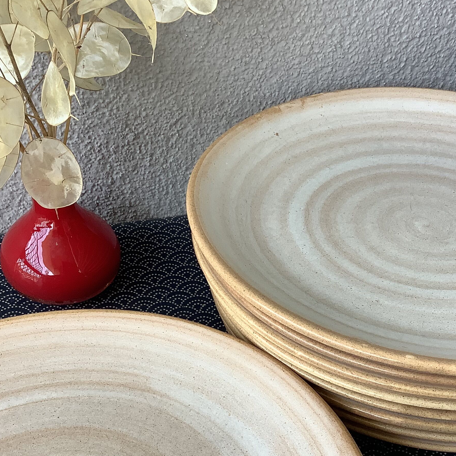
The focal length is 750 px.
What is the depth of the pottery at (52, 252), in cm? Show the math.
Endpoints: (0, 254), (120, 254)
Real size ≈ 6.9 cm
Size in pixels = 120 - 0 = 120 px
Depth = focal length · real size / size in pixels = 750 · 6.9 / 120 = 43.1 cm
